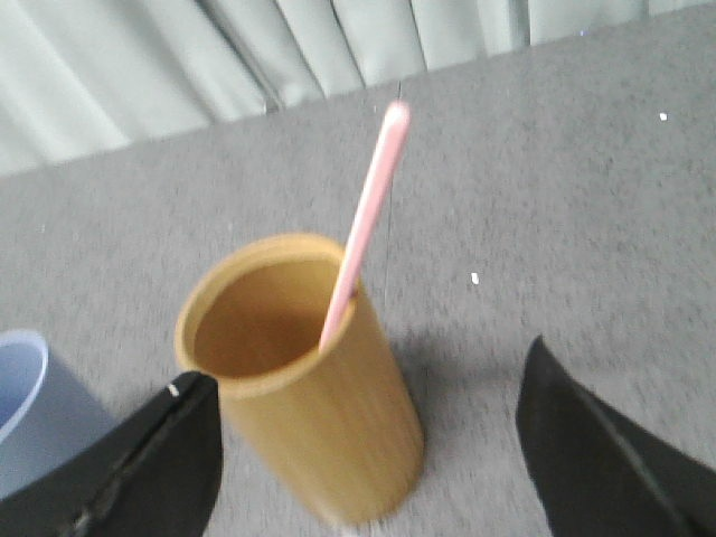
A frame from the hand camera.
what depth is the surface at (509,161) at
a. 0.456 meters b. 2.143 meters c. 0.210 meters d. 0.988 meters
a. 0.456 meters
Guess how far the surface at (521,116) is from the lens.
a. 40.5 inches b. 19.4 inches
b. 19.4 inches
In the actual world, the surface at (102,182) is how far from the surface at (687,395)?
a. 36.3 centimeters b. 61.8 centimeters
b. 61.8 centimeters
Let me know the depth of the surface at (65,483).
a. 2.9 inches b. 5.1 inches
a. 2.9 inches
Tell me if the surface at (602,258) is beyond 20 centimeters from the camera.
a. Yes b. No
a. Yes
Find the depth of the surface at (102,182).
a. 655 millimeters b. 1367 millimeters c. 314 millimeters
a. 655 millimeters
